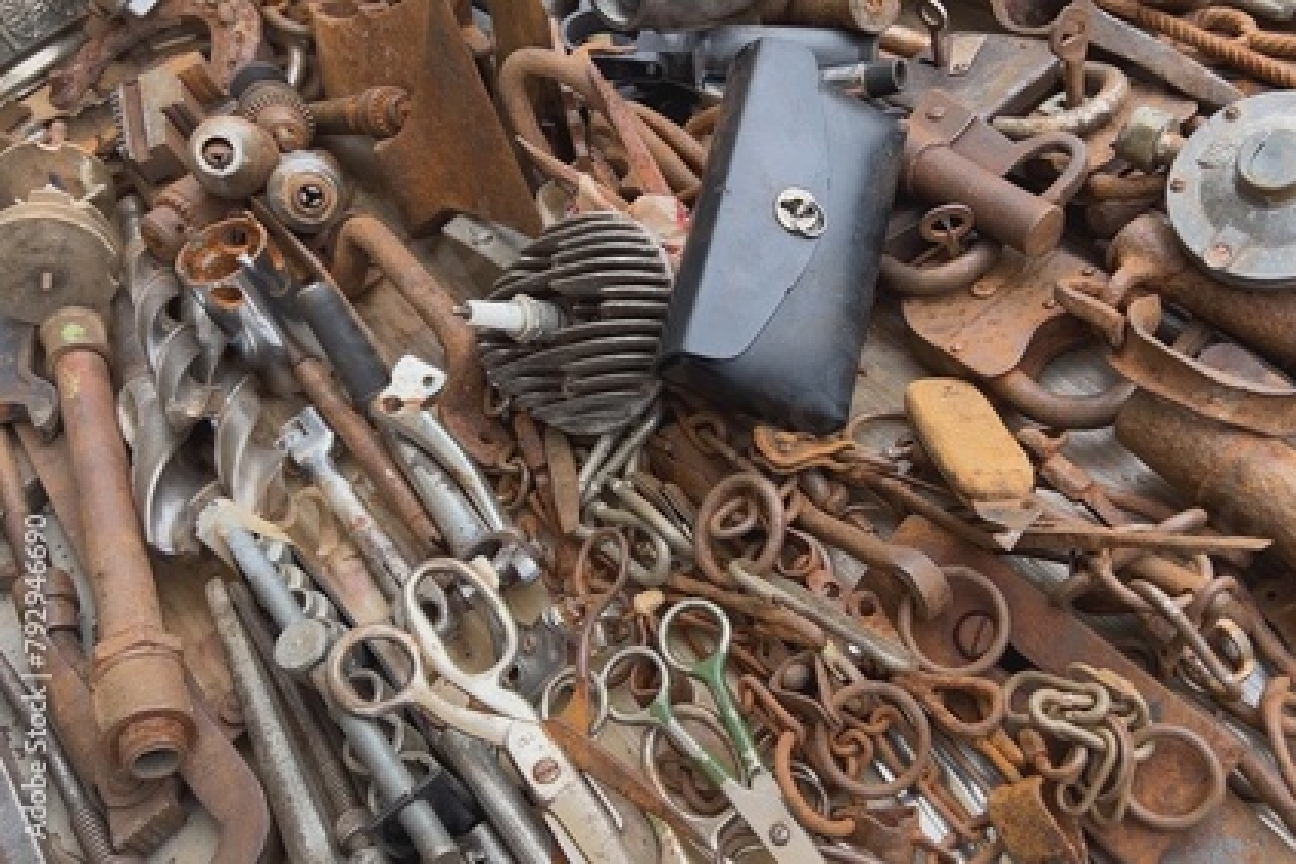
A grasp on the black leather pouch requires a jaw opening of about ten centimetres.
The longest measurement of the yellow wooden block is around eight centimetres.
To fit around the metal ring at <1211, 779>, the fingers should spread five centimetres.
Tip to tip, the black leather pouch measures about nineteen centimetres.
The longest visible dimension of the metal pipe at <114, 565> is twenty-four centimetres.
